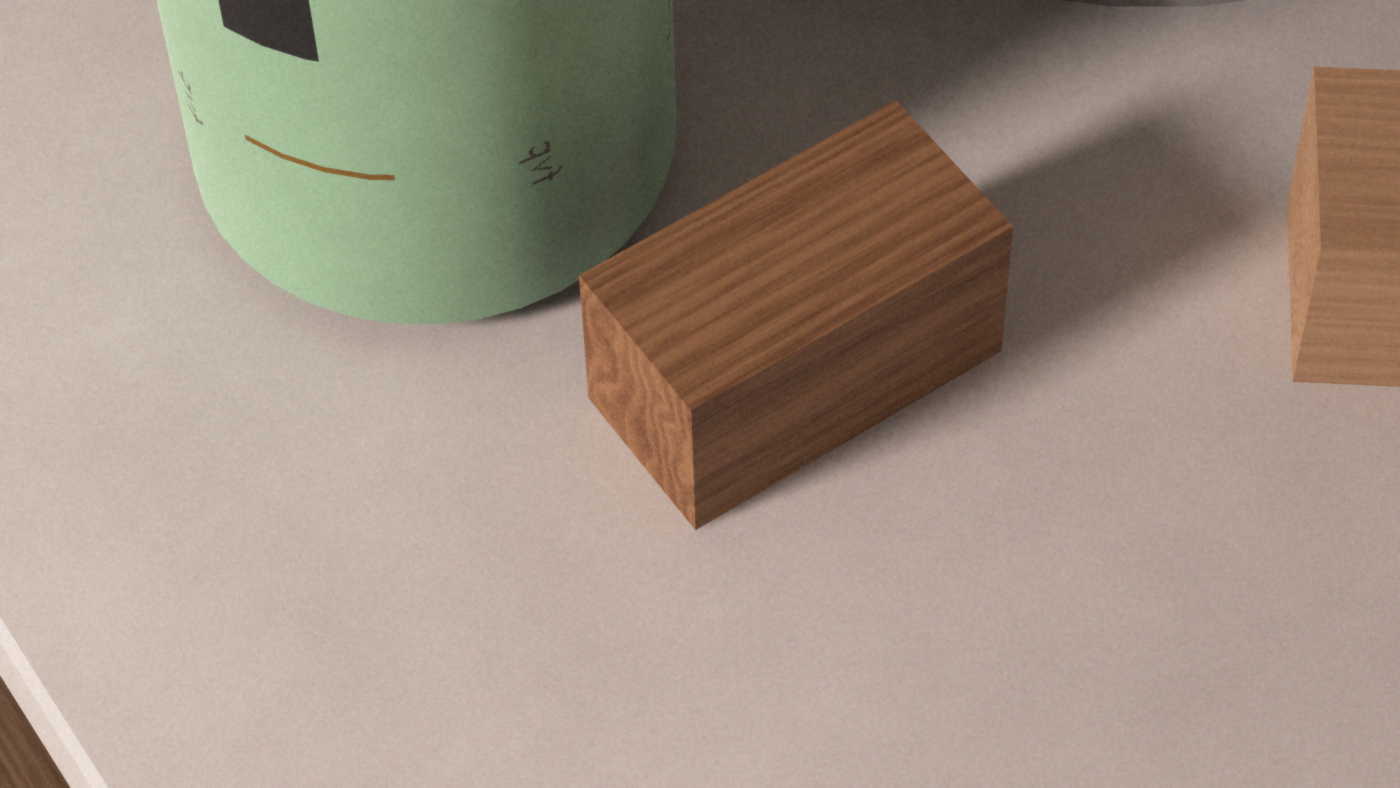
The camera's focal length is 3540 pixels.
Give the 3D distance separating the block at column 795, row 312 and the spot at pixel column 796, row 251.
-> 0.5 inches
Any idea how far the spot at pixel column 517, row 730 is from the spot at pixel column 188, row 91?
a) 4.8 inches
b) 16.1 inches
c) 7.2 inches
d) 10.8 inches
-> a
Let me know the depth of the block at column 795, row 312.
a) 5.5 inches
b) 11.2 inches
c) 2.7 inches
d) 22.9 inches
-> d
From the camera, how far is the spot at pixel column 188, row 91?
a) 23.6 inches
b) 52.7 inches
c) 35.3 inches
d) 15.8 inches
-> a
How far is the spot at pixel column 833, row 248 located from the spot at pixel column 1021, row 432?
a) 2.8 inches
b) 2.0 inches
-> b
Find the distance between the spot at pixel column 893, row 167 and the camera.
a) 13.9 inches
b) 23.5 inches
-> b
Can you estimate how far the spot at pixel column 763, row 470 is from the spot at pixel column 893, row 167?
a) 4.7 inches
b) 1.0 inches
c) 10.1 inches
d) 2.2 inches
-> d
